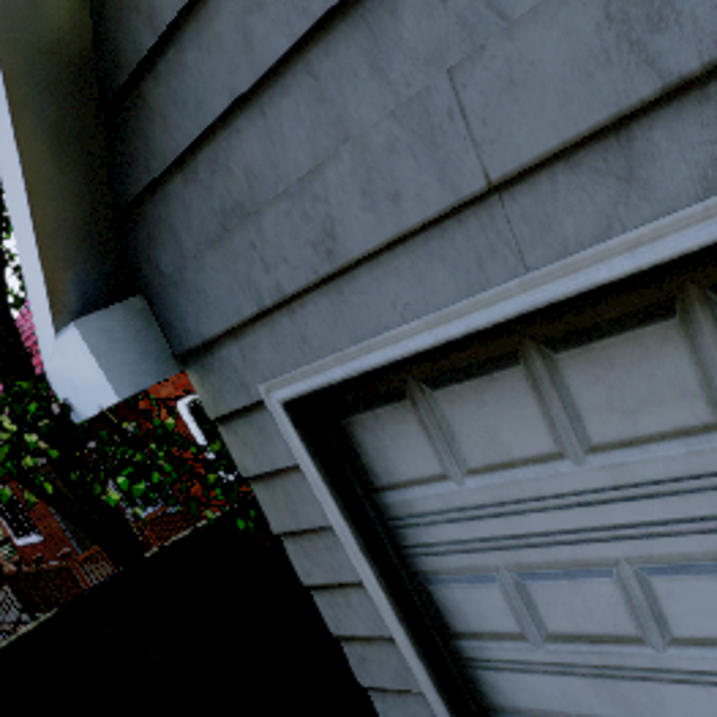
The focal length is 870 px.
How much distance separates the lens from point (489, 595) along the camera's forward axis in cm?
286

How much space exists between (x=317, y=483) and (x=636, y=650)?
1233mm

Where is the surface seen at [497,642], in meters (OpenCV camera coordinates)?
(0.49, 1.01, 2.93)

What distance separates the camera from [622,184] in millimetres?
1814

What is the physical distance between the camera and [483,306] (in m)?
2.19

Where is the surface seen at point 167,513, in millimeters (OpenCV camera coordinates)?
(-2685, 2308, 12682)

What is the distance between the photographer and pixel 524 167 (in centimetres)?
196

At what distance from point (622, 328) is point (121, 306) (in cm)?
193

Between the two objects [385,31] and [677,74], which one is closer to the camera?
[677,74]

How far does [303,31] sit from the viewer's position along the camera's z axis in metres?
2.32

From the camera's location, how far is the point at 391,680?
10.8ft

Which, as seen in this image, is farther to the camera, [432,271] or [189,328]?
[189,328]

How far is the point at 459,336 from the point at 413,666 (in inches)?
57.8

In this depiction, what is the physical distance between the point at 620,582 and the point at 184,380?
37.2ft

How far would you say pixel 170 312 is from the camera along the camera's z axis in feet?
10.9

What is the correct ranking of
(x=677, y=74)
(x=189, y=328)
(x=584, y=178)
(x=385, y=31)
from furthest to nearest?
(x=189, y=328), (x=385, y=31), (x=584, y=178), (x=677, y=74)

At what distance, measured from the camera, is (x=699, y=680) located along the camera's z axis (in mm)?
2306

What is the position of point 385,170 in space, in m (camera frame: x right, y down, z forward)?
(0.08, -0.43, 2.28)

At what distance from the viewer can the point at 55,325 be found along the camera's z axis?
3371 millimetres

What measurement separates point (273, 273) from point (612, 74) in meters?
1.28

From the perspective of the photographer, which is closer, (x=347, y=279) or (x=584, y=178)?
(x=584, y=178)

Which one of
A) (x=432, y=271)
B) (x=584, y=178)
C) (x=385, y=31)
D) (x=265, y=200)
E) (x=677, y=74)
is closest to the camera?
(x=677, y=74)

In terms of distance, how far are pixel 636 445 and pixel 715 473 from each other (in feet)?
0.72
